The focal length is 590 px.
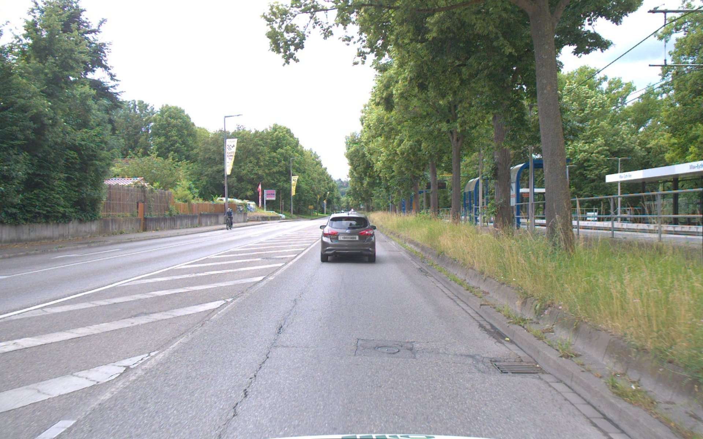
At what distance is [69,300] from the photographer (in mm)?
9898

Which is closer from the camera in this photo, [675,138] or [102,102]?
[102,102]

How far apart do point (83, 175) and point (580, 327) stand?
1057 inches

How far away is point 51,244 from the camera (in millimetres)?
24164

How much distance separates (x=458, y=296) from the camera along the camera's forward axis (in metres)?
11.3

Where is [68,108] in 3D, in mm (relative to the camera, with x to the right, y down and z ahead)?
(-11796, -4170, 24156)

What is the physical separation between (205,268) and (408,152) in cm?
1762

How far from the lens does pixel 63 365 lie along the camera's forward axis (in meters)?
5.69

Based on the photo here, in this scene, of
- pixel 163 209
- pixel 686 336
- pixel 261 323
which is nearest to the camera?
pixel 686 336

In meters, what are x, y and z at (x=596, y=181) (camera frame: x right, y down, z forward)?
(21.53, -2.95, 53.29)

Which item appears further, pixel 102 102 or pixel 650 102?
pixel 650 102

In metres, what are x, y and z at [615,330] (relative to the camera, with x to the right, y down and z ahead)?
(2.58, 1.10, 5.91)

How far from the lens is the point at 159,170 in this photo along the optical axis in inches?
2129

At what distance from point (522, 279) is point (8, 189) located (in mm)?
20086

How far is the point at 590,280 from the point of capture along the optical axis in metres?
7.04

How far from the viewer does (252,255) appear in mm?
21051

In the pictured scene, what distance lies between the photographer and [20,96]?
2232cm

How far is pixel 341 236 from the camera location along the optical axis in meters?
17.9

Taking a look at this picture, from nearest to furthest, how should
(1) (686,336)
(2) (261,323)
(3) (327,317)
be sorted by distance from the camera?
(1) (686,336) → (2) (261,323) → (3) (327,317)

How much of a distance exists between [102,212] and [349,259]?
63.2ft

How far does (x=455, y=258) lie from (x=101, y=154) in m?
21.0

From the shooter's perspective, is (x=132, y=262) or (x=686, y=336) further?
(x=132, y=262)

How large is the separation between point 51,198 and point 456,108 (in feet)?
60.2
